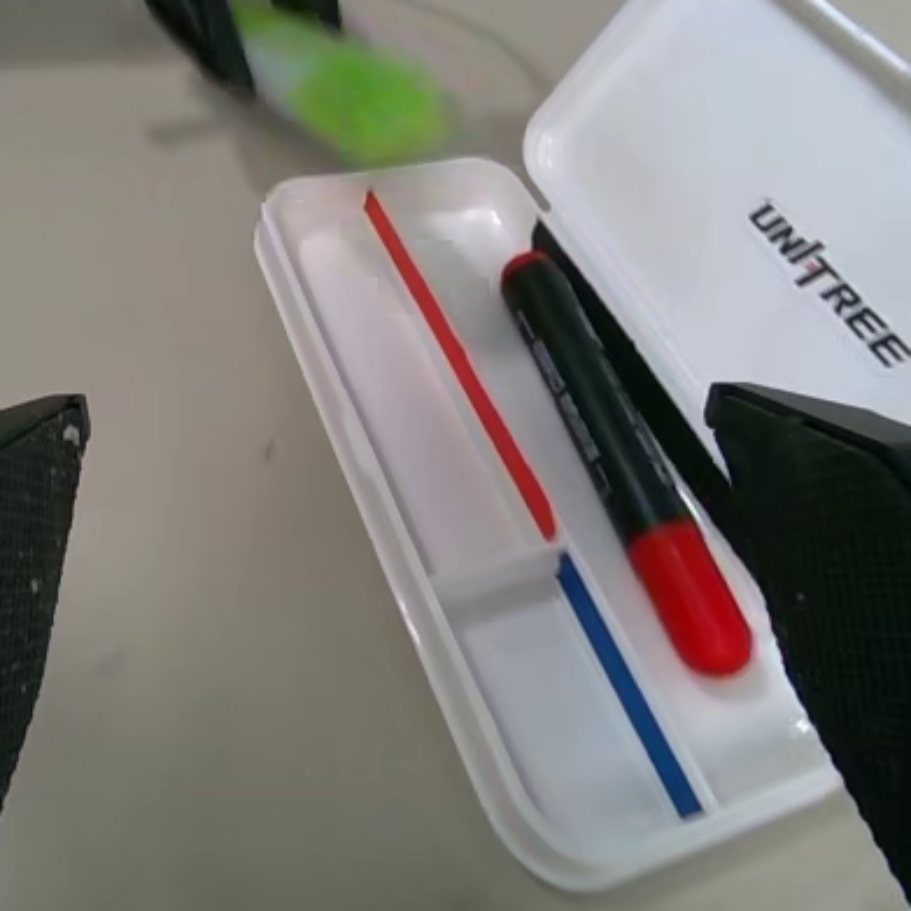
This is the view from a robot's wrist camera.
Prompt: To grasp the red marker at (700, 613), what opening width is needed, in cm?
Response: around 2 centimetres

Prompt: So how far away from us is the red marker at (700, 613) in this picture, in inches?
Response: around 8 inches

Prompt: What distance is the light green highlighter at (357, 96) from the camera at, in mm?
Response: around 282 millimetres

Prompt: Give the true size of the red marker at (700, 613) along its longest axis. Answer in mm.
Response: around 128 millimetres

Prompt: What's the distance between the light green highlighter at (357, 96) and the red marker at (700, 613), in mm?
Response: around 174 millimetres

